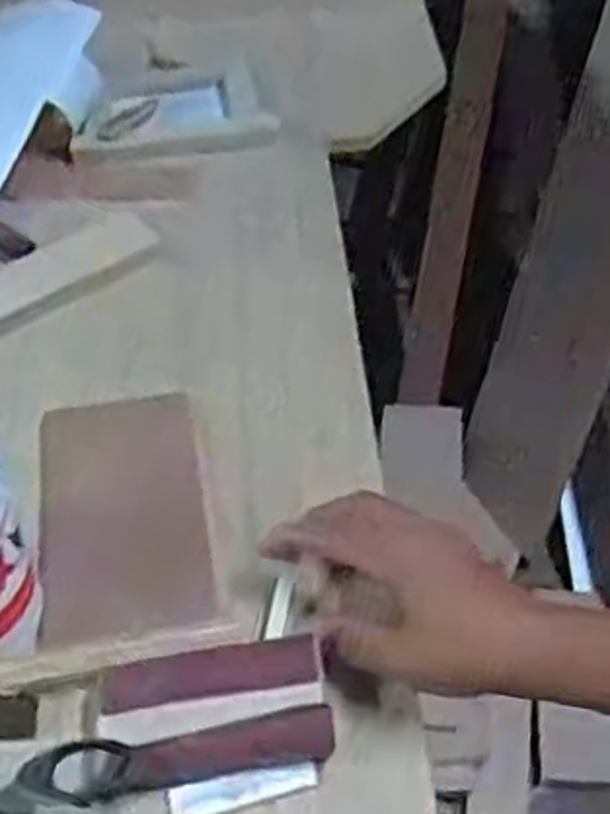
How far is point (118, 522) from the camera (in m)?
0.620
